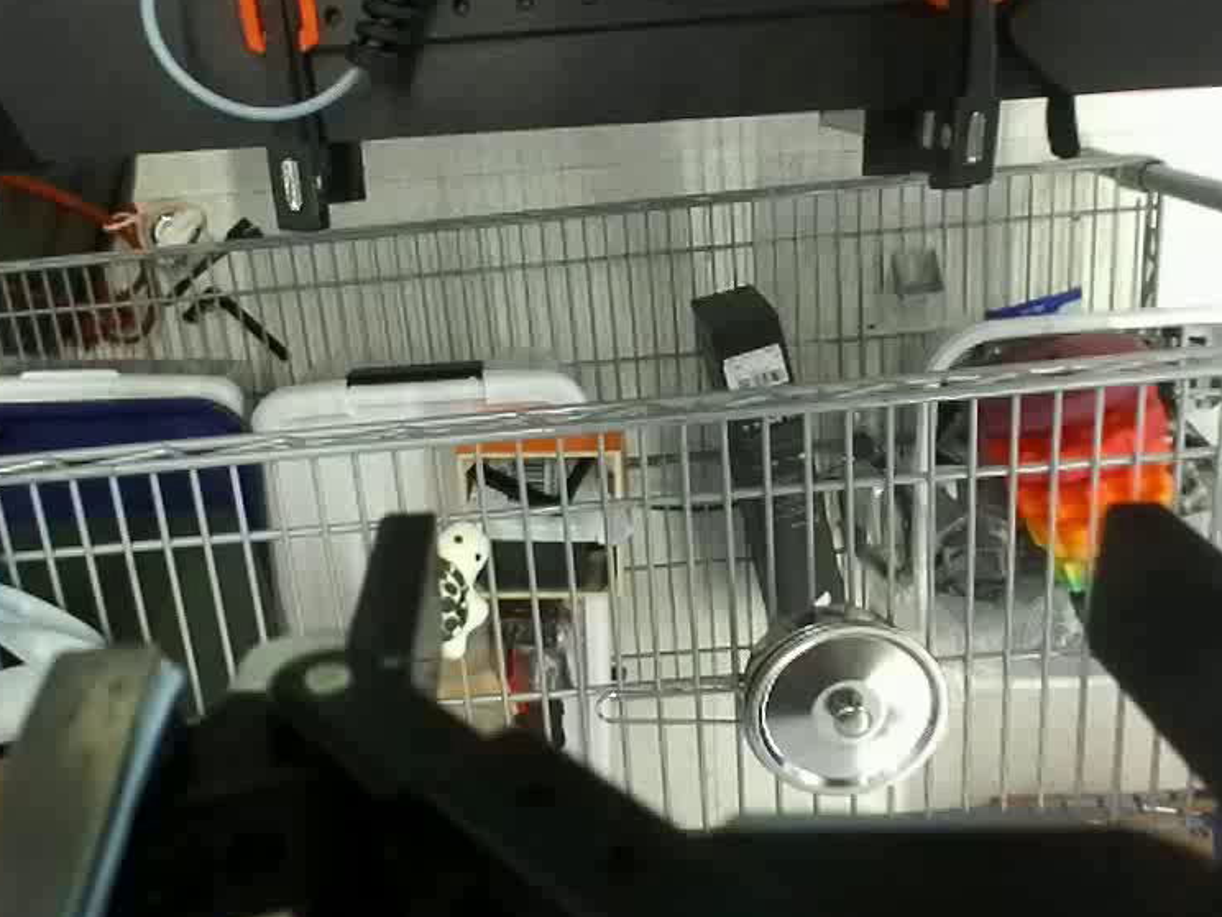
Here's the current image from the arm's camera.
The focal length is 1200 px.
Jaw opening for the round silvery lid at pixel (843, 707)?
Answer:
0.101 m
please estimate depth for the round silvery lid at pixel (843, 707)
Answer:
0.614 m
